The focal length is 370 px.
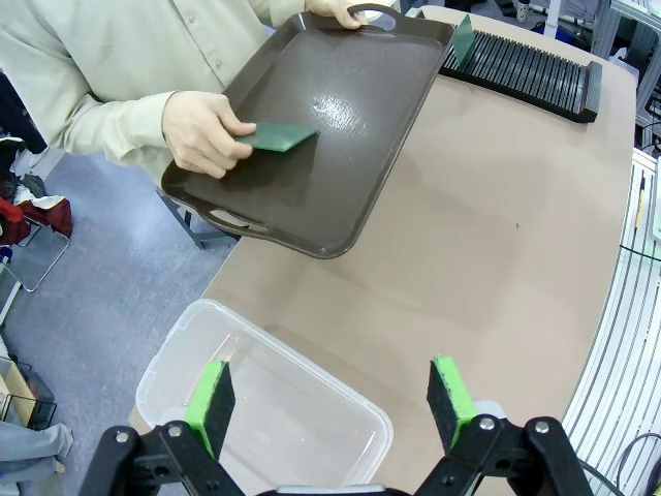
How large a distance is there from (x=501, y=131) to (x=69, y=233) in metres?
2.383

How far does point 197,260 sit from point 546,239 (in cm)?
150.9

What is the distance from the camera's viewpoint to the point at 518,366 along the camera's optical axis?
464mm

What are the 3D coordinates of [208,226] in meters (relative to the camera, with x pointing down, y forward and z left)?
(-0.125, 1.701, 0.578)

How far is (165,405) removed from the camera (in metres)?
0.503

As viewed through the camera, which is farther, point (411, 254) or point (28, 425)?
point (28, 425)

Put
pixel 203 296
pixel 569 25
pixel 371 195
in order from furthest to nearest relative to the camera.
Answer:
pixel 569 25
pixel 203 296
pixel 371 195

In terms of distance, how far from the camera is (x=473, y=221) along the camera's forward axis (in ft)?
1.849

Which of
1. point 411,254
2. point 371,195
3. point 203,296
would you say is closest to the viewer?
point 371,195

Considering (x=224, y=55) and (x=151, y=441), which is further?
(x=224, y=55)

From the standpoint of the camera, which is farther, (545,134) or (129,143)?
(545,134)

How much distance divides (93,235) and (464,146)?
210.6 cm

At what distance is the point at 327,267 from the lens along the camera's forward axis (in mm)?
587

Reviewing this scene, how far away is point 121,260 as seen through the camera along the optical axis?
1788 millimetres

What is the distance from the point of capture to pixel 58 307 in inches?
69.78

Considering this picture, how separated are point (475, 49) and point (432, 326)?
60.5 centimetres

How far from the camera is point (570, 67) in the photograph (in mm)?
621

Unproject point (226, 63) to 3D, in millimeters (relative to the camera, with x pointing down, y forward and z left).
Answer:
(-309, 540, 169)

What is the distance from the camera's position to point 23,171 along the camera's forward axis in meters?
2.484

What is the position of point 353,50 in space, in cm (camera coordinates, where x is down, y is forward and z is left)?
(-31.5, 52.1, -3.6)

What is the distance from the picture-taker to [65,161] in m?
2.314

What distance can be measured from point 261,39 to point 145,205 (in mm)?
1612

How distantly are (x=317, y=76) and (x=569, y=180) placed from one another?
461 millimetres
